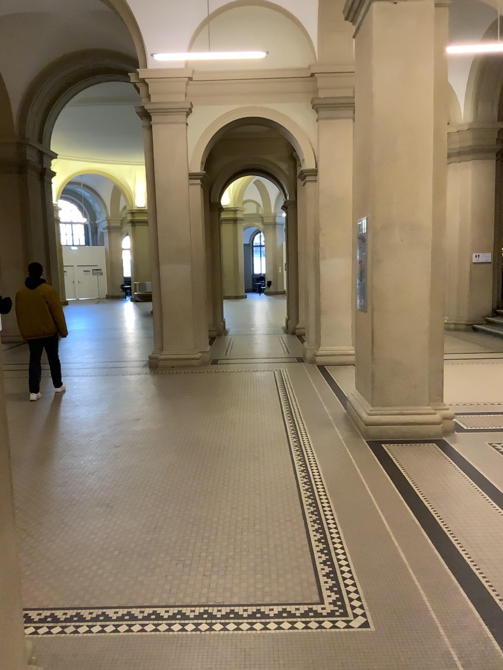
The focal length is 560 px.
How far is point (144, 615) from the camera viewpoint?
261cm

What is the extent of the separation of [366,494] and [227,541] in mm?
1132

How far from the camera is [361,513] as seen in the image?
3629 millimetres

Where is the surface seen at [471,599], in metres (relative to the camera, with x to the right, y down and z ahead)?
(1.06, 1.31, 2.68)

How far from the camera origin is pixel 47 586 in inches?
113

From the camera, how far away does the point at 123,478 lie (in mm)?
4293

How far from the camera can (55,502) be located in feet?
12.9

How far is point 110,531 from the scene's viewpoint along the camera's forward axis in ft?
11.4

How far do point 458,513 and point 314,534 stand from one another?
97cm

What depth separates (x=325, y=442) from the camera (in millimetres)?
4980

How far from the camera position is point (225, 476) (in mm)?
4289

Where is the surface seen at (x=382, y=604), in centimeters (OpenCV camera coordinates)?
(63, 132, 266)

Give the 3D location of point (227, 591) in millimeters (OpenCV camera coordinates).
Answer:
(-113, 1321, 2787)

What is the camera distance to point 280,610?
2631 millimetres
